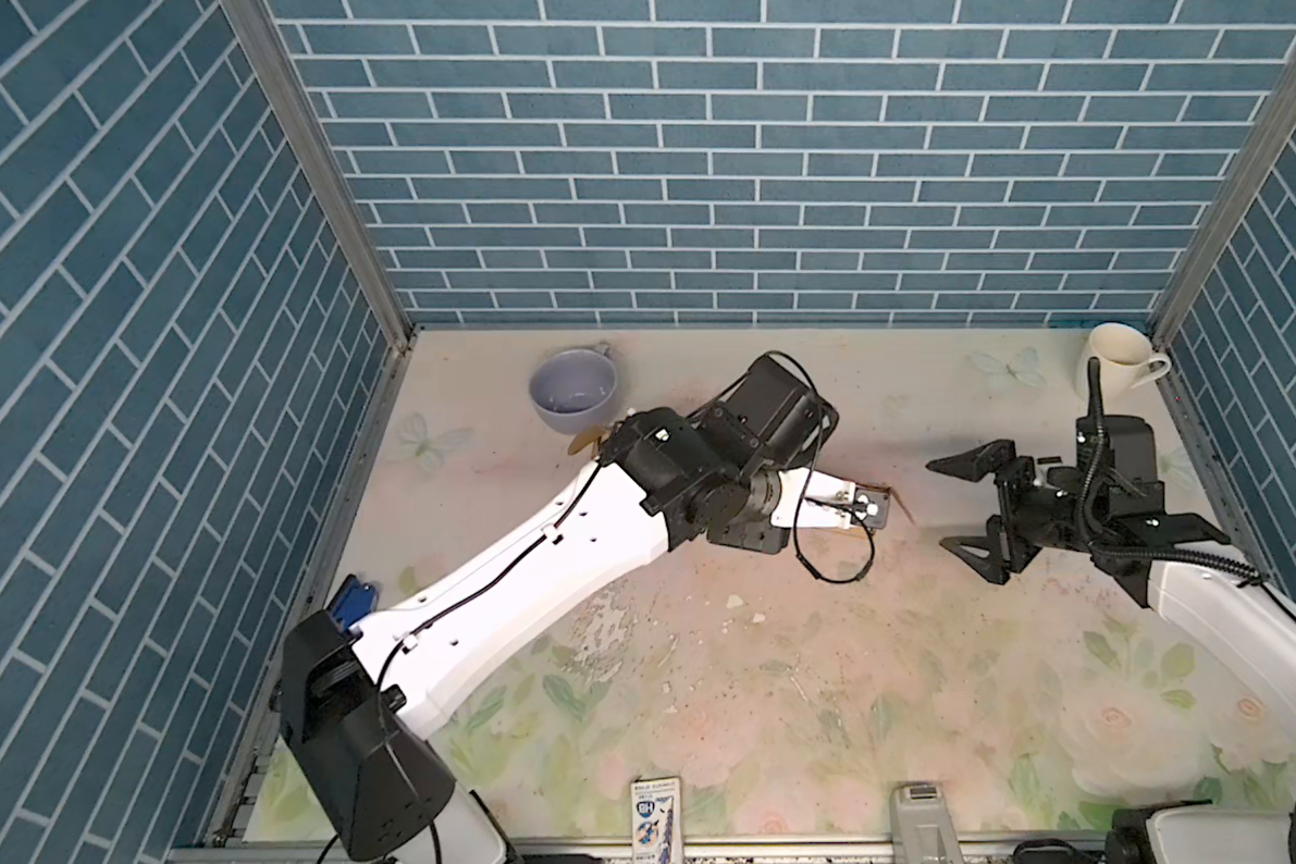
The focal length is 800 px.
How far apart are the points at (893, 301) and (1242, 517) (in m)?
0.56
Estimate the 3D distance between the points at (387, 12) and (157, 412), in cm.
49.9
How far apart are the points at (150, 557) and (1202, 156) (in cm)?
128.7
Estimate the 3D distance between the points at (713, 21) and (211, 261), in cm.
60.3
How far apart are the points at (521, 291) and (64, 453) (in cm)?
64.4
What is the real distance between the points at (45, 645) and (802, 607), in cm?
69.6
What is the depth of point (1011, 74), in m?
0.96
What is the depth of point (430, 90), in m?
0.98
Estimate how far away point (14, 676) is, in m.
0.61
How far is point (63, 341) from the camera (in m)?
0.66
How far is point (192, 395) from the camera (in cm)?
81.0
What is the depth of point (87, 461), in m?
0.68
